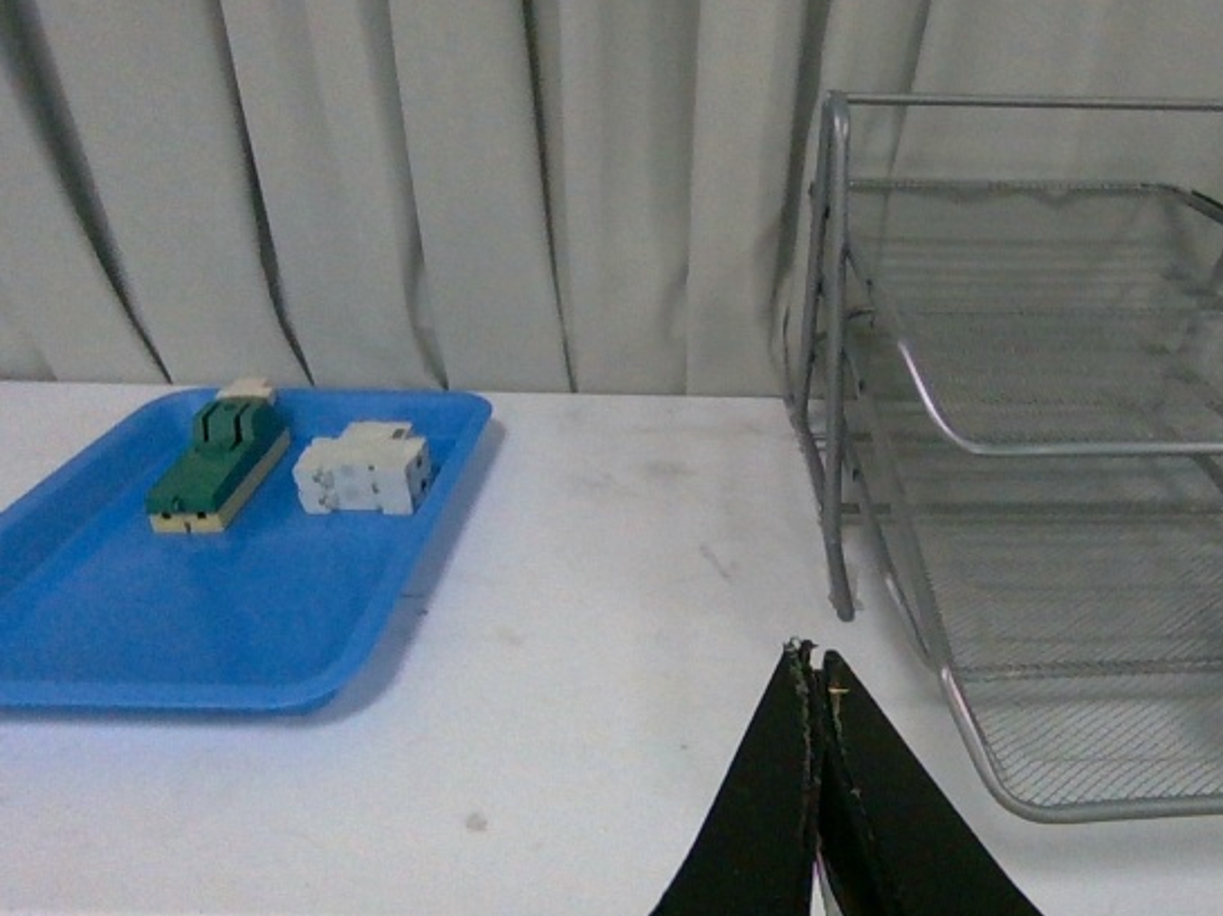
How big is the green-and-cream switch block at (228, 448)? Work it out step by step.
Real size ≈ 11.6 cm
Endpoints: (163, 533), (270, 395)
Size in the image = √((270 - 163)² + (533 - 395)²) = 175 px
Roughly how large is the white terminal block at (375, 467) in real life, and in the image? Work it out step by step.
Real size ≈ 8.1 cm
Endpoints: (295, 465), (429, 469)
Size in the image = √((429 - 295)² + (469 - 465)²) = 134 px
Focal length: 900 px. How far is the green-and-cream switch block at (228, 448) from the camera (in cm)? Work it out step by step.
Distance = focal length · real size / size in the image = 900 · 11.6 / 175 = 59.7 cm
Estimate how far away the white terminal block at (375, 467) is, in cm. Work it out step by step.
Distance = focal length · real size / size in the image = 900 · 8.1 / 134 = 54.4 cm
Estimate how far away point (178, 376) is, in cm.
71.3
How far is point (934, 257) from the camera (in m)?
0.674
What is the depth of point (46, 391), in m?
0.718
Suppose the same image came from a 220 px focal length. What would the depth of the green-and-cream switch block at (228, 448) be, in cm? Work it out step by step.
Distance = focal length · real size / size in the image = 220 · 11.6 / 175 = 14.6 cm
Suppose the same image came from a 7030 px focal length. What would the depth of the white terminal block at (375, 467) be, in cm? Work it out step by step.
Distance = focal length · real size / size in the image = 7030 · 8.1 / 134 = 424.9 cm
